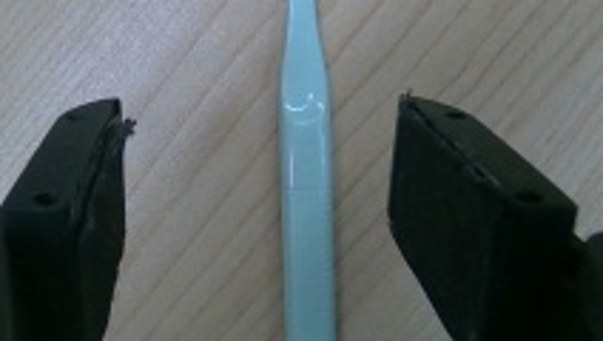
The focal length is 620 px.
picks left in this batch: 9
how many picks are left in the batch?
There are 9 picks left.
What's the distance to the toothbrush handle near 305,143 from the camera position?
approx. 15.7cm
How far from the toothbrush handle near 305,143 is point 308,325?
approx. 4.7cm
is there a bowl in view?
No, no bowl.
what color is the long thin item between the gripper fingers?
It's a pale mint green.
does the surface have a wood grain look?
Yes, it has visible wood grain lines.
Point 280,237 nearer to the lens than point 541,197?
no
